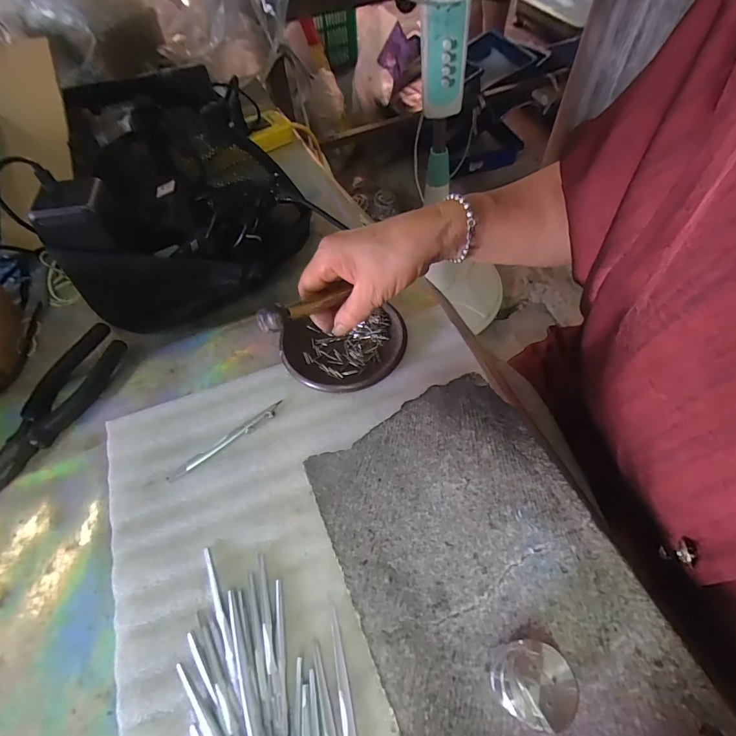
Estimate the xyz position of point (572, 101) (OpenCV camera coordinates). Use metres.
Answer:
(0.450, -0.586, 0.904)

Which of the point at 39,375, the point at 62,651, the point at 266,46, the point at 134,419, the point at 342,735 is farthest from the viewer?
the point at 266,46

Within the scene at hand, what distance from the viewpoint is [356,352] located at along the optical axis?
0.38 meters

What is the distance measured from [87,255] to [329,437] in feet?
0.92

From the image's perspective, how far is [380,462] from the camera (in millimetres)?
271

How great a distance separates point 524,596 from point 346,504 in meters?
0.11

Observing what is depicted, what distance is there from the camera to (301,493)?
317 millimetres

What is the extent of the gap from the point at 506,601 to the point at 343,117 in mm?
1683

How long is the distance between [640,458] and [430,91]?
66.9 cm

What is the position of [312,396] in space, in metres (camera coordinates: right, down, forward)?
(-0.048, 0.025, 0.360)

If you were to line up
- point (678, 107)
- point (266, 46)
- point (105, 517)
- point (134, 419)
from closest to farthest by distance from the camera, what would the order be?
point (678, 107)
point (105, 517)
point (134, 419)
point (266, 46)

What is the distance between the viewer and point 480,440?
10.92 inches

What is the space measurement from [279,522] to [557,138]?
3.471 ft

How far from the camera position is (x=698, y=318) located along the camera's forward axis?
196 mm

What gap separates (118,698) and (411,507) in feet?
0.71

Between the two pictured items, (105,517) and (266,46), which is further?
(266,46)

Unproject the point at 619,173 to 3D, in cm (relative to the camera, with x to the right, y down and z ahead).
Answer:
(16.4, -12.7, 26.9)

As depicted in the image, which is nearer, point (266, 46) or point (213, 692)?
point (213, 692)

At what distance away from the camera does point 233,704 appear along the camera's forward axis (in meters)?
0.24

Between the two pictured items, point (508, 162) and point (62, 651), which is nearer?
point (62, 651)

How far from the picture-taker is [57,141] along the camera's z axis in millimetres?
514

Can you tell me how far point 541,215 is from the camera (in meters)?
0.33

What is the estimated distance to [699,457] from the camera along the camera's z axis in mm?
205
